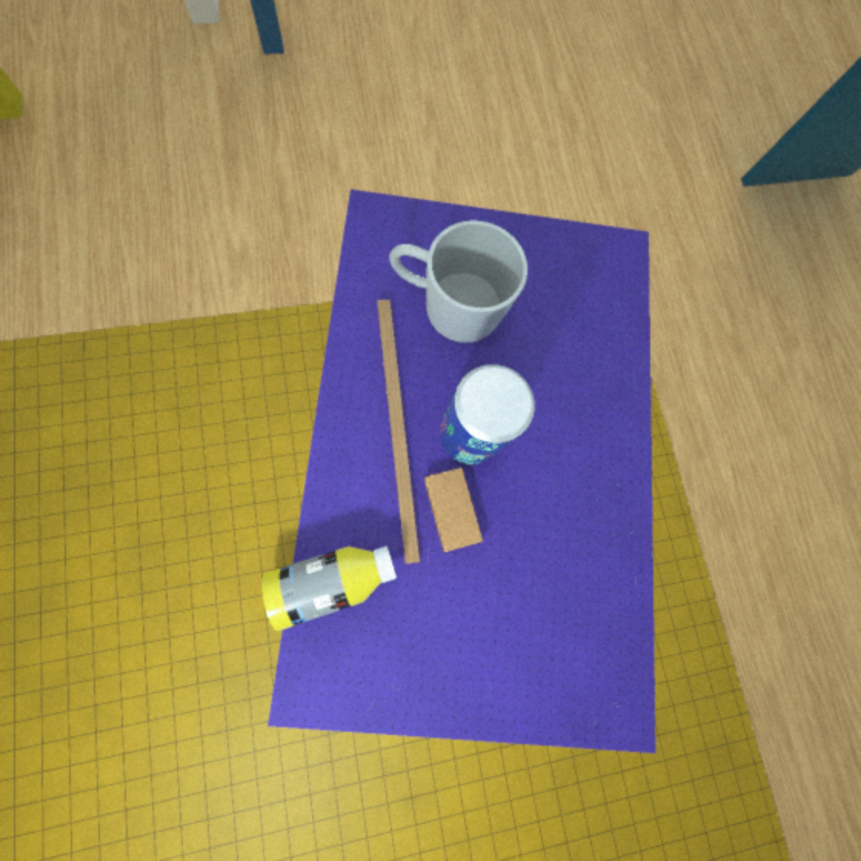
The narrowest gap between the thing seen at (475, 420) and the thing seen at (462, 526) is 0.3 in.
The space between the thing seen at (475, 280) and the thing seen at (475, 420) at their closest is 2.5 in.
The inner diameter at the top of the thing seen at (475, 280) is 3.5 in.
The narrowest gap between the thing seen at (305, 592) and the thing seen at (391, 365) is 0.5 in.
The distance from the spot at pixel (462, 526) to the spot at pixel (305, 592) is 6.2 in.
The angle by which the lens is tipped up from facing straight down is 14 degrees.
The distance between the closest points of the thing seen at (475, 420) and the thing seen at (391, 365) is 1.4 in.
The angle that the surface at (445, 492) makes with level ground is 0 degrees.
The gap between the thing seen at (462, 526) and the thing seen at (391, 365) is 0.6 in.
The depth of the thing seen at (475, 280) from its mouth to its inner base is 3.1 in.
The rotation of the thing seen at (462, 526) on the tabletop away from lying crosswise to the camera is 75 degrees.
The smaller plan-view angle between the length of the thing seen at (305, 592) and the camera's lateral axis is 18 degrees.
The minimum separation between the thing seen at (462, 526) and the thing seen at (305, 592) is 2.0 in.
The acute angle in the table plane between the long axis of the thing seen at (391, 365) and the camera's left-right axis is 83 degrees.
